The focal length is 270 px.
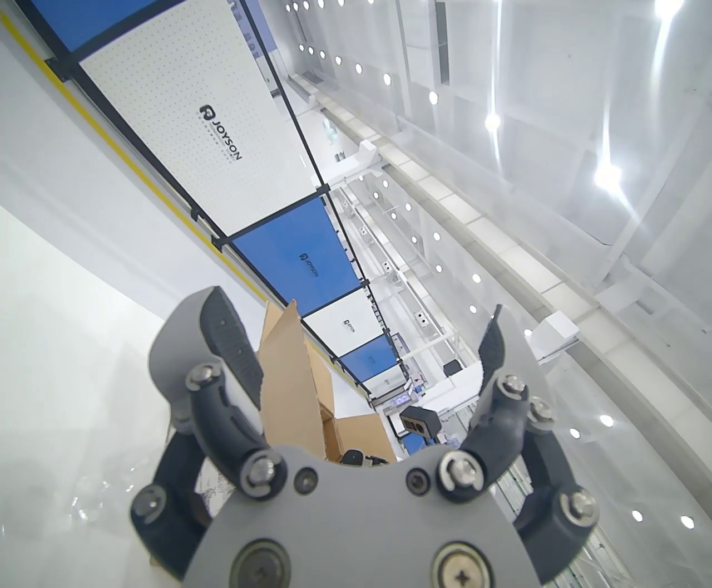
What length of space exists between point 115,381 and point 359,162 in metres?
11.485

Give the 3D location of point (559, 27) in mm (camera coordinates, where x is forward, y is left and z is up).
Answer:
(4970, -4142, 5668)

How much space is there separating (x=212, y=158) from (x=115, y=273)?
3.897 feet

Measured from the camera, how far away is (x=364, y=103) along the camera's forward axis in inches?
446.34

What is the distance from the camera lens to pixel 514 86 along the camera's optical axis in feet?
21.361

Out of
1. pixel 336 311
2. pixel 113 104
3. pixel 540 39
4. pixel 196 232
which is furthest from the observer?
pixel 540 39

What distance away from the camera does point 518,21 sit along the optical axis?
5540mm

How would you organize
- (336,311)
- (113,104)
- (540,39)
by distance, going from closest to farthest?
1. (113,104)
2. (336,311)
3. (540,39)

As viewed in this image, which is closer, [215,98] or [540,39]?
[215,98]

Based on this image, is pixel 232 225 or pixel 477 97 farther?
pixel 477 97

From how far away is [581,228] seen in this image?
22.420ft

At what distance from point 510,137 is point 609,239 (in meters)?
3.817

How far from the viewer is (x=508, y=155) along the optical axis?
25.172ft

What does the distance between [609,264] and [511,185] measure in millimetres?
3445

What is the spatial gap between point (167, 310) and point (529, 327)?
938.3cm

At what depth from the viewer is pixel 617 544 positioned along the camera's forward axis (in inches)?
245.82

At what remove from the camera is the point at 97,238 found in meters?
1.208

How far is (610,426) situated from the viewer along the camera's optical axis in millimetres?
6702

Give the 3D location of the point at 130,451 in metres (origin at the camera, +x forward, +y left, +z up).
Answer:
(0.322, 0.302, -0.203)

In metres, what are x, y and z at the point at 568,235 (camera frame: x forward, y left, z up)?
(7.134, -5.634, 1.599)

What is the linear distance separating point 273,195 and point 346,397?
3328 millimetres

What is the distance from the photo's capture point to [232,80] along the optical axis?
168.9 cm

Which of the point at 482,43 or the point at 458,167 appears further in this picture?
the point at 458,167
